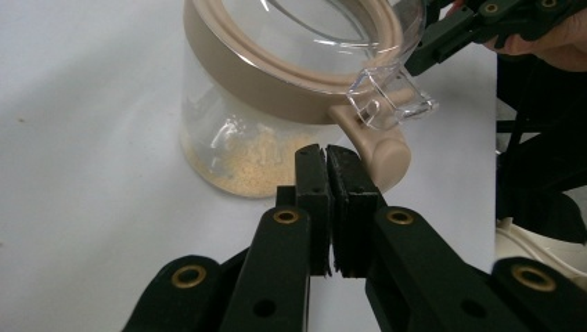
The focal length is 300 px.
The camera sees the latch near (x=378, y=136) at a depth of 9.3 centimetres.
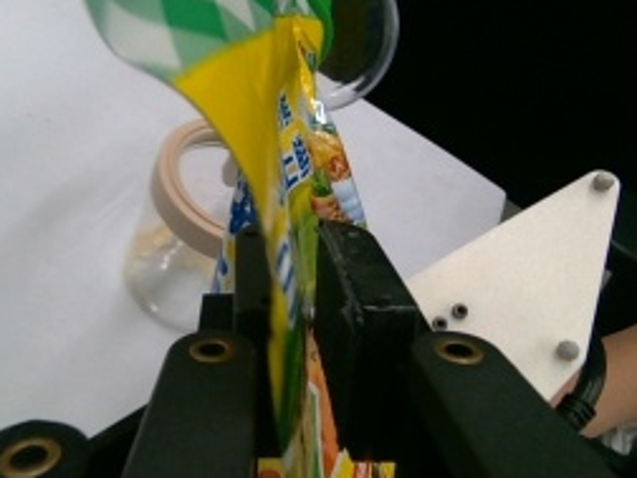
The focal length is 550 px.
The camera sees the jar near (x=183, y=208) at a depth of 23.6 centimetres.
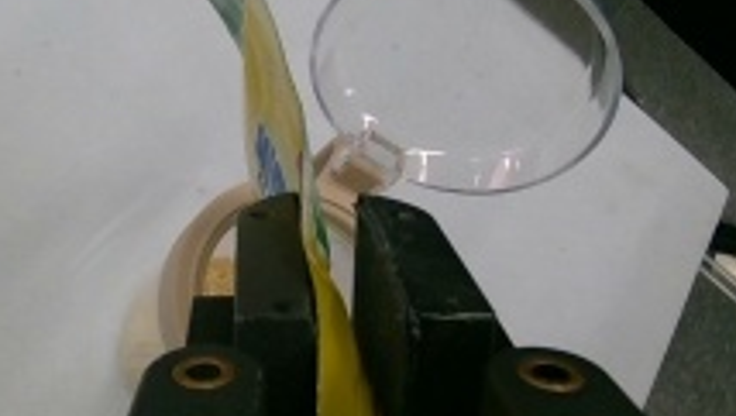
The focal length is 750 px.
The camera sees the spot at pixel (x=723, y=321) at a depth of 151.5 centimetres.
